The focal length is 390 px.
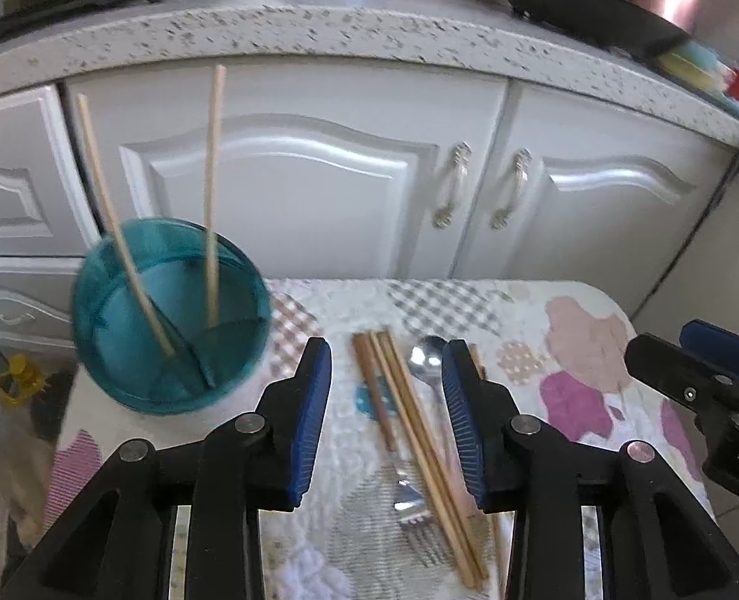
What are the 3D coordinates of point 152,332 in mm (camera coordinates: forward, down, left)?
(234, 25, 144)

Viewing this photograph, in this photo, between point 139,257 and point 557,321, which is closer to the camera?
point 139,257

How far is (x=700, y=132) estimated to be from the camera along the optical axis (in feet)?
1.099

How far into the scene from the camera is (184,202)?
38.0 cm

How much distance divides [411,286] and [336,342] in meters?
0.104

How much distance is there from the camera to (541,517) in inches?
2.23

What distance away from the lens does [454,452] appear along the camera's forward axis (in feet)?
0.955

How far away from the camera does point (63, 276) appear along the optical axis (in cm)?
39.1

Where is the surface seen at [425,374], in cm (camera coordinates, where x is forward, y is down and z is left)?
(33.1, 6.4, -4.7)

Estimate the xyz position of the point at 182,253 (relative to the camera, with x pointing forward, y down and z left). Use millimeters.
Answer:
(240, -28, 125)

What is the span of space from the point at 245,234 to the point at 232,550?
403mm

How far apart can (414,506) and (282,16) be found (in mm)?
379

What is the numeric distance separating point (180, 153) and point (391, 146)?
0.212 m

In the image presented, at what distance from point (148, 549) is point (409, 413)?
0.885 ft

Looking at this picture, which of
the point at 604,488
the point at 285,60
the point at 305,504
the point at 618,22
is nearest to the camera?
the point at 604,488

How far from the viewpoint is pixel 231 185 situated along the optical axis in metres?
0.372

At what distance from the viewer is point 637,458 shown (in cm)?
6.5

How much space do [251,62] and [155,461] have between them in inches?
12.24

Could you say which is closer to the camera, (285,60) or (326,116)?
(285,60)

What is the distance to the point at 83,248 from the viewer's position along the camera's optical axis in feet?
1.236

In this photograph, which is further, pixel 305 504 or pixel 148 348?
pixel 305 504

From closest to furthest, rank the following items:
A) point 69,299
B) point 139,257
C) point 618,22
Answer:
point 139,257
point 618,22
point 69,299

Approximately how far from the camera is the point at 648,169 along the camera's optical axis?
0.403 meters
